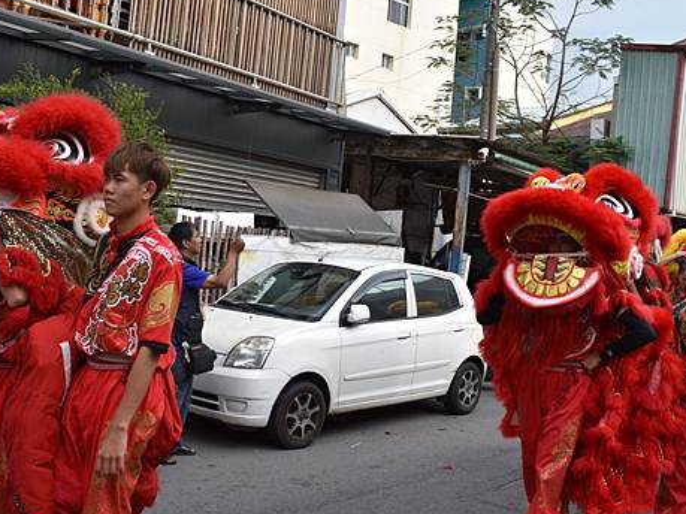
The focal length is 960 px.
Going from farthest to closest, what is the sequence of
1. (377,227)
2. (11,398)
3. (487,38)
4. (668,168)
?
(668,168) → (487,38) → (377,227) → (11,398)

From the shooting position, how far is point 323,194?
12824 millimetres

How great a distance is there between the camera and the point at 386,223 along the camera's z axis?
13.3 metres

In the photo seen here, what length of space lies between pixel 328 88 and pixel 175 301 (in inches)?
424

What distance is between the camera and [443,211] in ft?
62.4

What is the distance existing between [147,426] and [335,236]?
326 inches

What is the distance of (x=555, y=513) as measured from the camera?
4.72 m

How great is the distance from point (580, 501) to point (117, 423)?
259 cm

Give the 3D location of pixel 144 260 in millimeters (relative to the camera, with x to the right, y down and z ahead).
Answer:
(-751, 14, 3595)

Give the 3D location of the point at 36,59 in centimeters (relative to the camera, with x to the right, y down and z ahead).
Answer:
(-307, -199, 948)

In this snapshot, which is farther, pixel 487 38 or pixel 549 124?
pixel 549 124

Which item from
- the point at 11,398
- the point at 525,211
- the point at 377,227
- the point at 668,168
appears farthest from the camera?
the point at 668,168

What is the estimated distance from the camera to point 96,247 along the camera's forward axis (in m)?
4.03

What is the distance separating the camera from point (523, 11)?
20.8 m

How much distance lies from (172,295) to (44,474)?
2.77 feet

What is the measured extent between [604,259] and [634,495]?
1.23 meters

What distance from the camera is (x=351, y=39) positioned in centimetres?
2821

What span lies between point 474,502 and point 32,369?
148 inches

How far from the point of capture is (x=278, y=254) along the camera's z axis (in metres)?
10.8

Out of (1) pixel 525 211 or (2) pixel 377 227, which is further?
(2) pixel 377 227

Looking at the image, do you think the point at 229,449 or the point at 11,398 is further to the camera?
the point at 229,449

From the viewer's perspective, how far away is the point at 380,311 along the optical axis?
28.8 feet

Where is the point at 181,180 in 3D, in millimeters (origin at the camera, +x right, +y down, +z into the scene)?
(-1971, -940, 11625)
